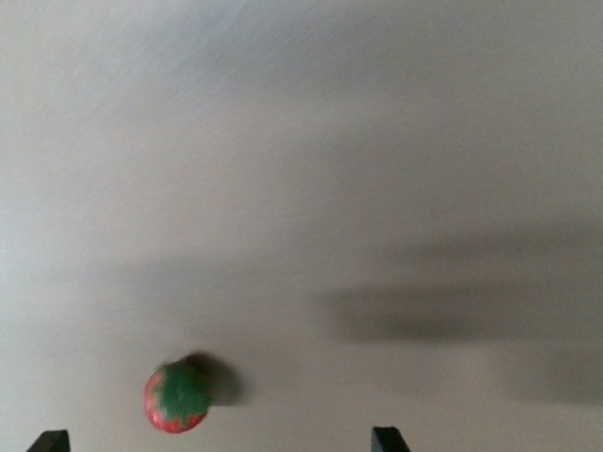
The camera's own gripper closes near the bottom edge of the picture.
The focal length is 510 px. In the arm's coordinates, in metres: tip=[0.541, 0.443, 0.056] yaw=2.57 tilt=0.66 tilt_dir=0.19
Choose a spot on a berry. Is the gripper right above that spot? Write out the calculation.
Berry: at (176, 397)
Spot straight below the gripper: (293, 338)
Offset right in the image ~ -0.044 m
Offset up in the image ~ -0.035 m
Image right, in the arm's axes = (cos(yaw), sin(yaw)) = (cos(2.57), sin(2.57)) = (-0.841, 0.541)
Image up, in the arm's axes = (-sin(yaw), cos(yaw)) = (-0.541, -0.841)
Move = offset right * image right + offset up * image up = -0.044 * (-0.841, 0.541) + (-0.035) * (-0.541, -0.841) = (0.056, 0.006) m
New position = tip + move = (0.541, 0.443) + (0.056, 0.006) = (0.597, 0.449) m
Distance to move = sqrt(0.056**2 + 0.006**2) = 0.056 m
Lined up (within 0.02 m)? 0.056 >= 0.02, so no
